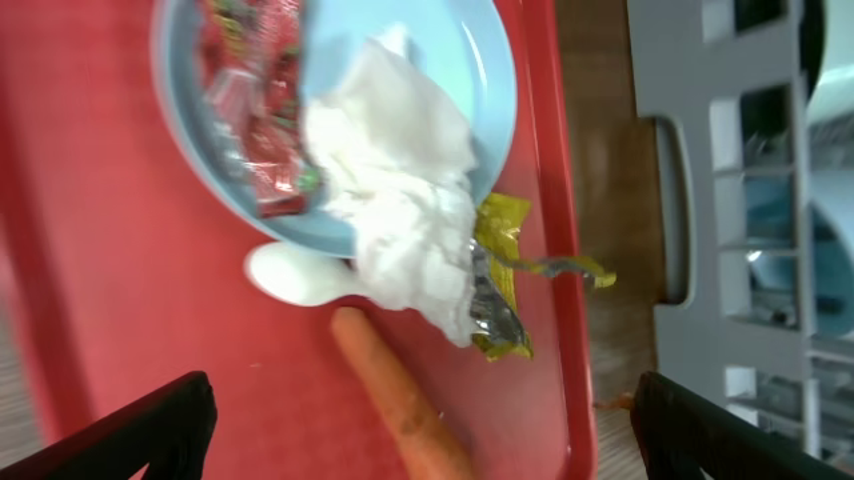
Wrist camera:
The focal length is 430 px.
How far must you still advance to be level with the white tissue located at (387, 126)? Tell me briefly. 13.0 cm ahead.
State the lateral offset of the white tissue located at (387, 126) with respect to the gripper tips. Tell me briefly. My estimate is 1.8 cm to the left.
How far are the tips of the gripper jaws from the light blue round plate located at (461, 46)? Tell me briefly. 22.4 cm from the fingertips.
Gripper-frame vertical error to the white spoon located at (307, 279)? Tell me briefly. It's 4.5 cm down in the gripper's frame.
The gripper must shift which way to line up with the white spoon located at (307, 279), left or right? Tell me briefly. For the white spoon located at (307, 279), it's left.
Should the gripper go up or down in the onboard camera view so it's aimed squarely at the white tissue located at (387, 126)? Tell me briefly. Should be up.
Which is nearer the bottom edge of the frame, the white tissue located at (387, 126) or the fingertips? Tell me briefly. The fingertips are nearer the bottom of the frame than the white tissue located at (387, 126).
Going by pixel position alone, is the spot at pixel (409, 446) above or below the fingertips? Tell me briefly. In the 2D image, the spot at pixel (409, 446) is below the fingertips.
